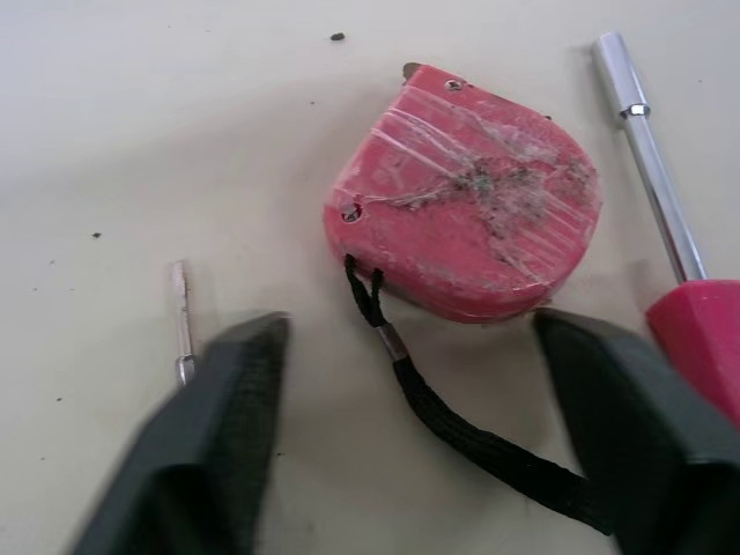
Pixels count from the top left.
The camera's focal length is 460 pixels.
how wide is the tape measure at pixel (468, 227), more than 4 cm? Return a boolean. true
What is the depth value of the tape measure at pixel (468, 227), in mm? 101 mm
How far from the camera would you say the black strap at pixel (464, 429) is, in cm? 9.5 cm
